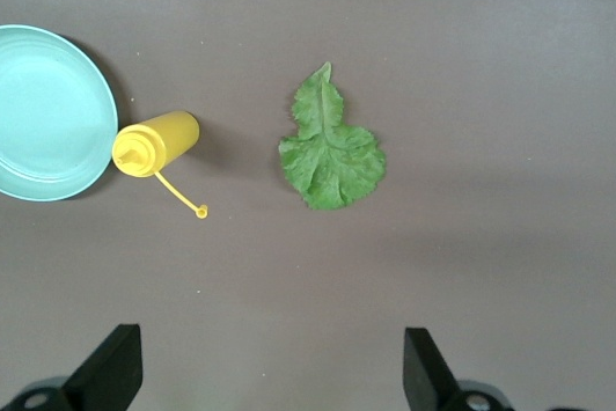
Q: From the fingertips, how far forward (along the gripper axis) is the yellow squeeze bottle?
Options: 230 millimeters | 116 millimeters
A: 230 millimeters
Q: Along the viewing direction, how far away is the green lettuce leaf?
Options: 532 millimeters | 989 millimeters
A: 532 millimeters
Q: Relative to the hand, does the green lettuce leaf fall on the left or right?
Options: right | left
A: right
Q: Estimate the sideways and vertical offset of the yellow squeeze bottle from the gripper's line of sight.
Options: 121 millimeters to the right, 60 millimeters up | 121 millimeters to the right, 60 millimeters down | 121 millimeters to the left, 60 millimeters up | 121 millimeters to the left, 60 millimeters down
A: 121 millimeters to the left, 60 millimeters up
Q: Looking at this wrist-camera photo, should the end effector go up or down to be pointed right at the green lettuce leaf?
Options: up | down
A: up
